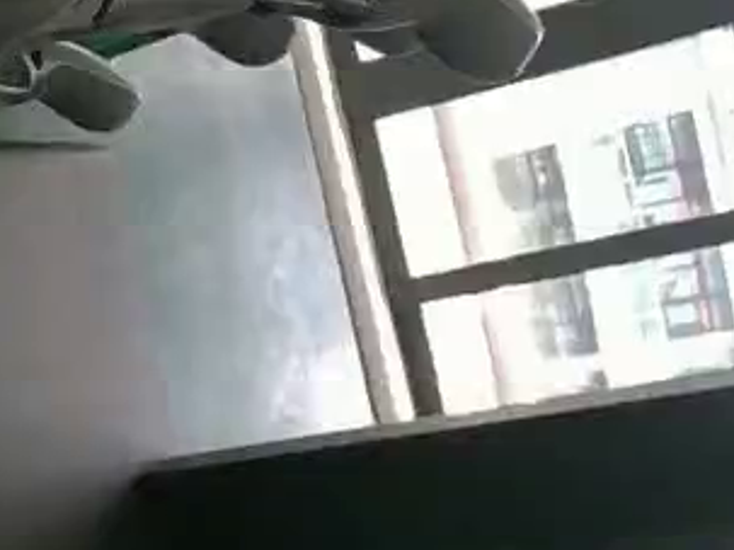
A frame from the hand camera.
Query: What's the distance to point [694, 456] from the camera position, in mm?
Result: 341
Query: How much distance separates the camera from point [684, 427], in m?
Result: 0.341
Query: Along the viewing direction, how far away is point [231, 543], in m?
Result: 0.405
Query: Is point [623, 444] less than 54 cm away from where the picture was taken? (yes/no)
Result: Yes
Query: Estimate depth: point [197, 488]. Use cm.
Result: 41.2
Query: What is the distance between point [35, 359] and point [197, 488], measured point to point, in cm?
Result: 8.6
